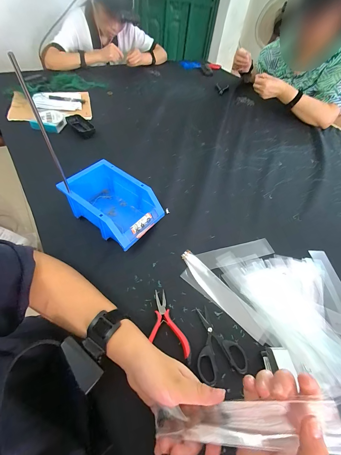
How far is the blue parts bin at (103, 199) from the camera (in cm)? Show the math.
Opposite edges: (76, 173), (149, 229)
Physical size parallel to the image plane ≈ 19.9 cm
Size in pixels = sqrt((149 - 76)^2 + (229 - 173)^2) = 92 px
Focal length ≈ 210 px
Depth = focal length * physical size / size in pixels = 210 * 19.9 / 92 = 45.4 cm
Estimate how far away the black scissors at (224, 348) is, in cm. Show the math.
Opposite edges: (205, 307), (207, 384)
Physical size parallel to the image plane ≈ 12.8 cm
Size in pixels = sqrt((207 - 205)^2 + (384 - 307)^2) = 77 px
Depth = focal length * physical size / size in pixels = 210 * 12.8 / 77 = 34.9 cm
